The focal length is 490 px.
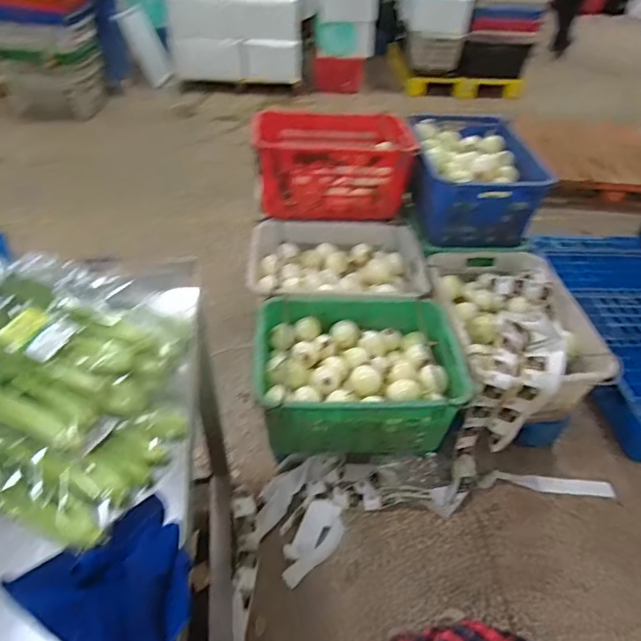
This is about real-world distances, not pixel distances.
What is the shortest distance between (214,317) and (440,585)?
1134 millimetres

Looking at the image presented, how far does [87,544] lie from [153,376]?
0.220 meters

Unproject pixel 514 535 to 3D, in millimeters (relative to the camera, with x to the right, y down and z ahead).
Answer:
(524, 581, 1332)

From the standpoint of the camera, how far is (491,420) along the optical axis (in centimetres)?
131.0

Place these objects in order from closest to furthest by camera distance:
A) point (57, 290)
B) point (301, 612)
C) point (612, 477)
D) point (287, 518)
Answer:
point (57, 290) < point (301, 612) < point (287, 518) < point (612, 477)

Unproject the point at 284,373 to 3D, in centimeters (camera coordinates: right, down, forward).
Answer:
(-9.5, 13.9, 128.7)

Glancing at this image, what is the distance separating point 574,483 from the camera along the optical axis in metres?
1.468

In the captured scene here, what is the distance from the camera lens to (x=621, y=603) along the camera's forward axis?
1228mm

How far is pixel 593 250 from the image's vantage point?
215.1cm

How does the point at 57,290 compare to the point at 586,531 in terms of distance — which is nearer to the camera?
the point at 57,290

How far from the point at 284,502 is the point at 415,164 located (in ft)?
4.097

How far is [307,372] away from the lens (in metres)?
1.297

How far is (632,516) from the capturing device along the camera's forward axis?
1.388 meters

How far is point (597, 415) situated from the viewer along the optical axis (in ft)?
5.183

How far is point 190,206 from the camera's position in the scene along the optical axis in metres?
2.344

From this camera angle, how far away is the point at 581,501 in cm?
142.0

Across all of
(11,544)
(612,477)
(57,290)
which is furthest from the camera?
(612,477)

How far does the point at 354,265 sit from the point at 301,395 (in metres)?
0.610

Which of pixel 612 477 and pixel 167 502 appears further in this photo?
pixel 612 477

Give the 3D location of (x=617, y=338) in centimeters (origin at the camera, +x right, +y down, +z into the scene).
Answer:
(106.7, 6.6, 176.9)

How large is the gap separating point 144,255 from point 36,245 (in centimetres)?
55.1

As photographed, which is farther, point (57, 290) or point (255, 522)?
point (255, 522)

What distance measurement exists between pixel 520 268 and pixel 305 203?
75.0 cm
